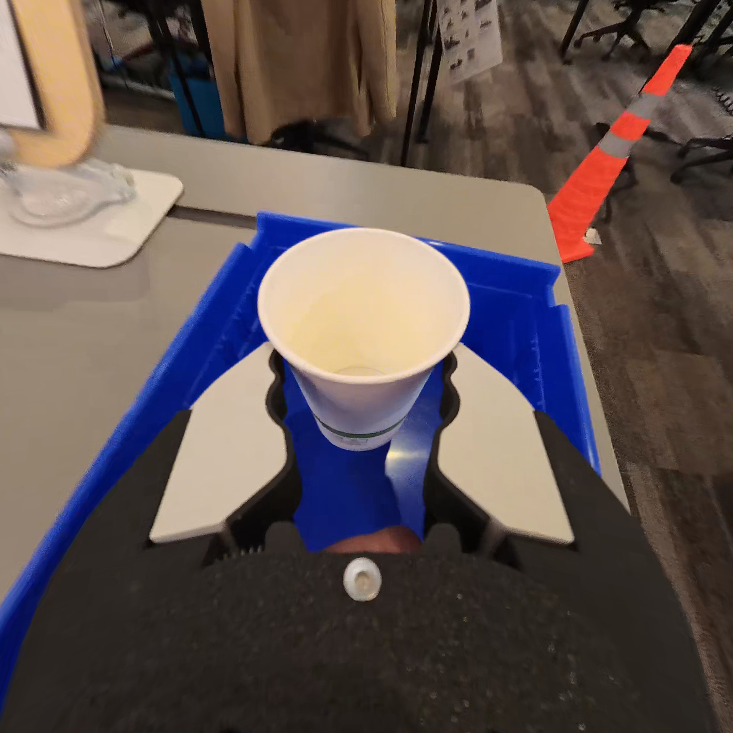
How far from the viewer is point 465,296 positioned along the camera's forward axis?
12.5 centimetres

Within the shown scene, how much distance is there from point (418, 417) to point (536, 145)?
2.554 m

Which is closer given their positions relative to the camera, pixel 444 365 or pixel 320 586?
pixel 320 586

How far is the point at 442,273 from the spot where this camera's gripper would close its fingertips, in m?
0.049

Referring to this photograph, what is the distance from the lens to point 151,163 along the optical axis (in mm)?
410

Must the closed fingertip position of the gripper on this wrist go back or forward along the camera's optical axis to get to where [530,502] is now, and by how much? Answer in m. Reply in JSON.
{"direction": "back", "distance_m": 0.079}

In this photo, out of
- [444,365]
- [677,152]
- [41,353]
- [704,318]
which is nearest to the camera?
[444,365]

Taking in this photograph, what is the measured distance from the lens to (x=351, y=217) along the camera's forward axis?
1.257 ft

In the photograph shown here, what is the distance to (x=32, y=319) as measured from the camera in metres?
0.279

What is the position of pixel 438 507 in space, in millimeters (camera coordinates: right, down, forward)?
(17, 34, 75)

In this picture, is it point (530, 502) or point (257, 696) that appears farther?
point (530, 502)

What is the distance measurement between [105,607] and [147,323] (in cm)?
29.7

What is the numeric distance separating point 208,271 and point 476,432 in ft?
1.087

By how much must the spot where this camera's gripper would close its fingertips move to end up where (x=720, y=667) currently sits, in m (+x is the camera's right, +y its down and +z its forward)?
(0.874, 0.752, 0.614)

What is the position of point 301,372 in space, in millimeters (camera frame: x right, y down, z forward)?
(-25, 2, 119)

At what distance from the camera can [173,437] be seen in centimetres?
7.9

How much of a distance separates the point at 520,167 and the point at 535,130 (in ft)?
1.815

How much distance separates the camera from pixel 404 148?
155.0 cm

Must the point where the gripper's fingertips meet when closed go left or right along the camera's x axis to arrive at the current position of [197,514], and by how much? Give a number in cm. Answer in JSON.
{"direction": "left", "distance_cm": 3.3}

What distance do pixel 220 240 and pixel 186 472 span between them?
34.6 centimetres

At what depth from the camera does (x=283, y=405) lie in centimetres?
10.5

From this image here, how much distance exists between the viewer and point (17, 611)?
105 mm

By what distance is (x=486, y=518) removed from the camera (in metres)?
0.062

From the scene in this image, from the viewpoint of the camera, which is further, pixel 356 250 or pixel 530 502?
pixel 356 250

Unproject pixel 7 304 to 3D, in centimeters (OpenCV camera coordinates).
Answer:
(-33.3, -5.8, 28.5)

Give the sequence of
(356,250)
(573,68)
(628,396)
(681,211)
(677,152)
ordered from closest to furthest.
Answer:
1. (356,250)
2. (628,396)
3. (681,211)
4. (677,152)
5. (573,68)

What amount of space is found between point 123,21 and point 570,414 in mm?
4322
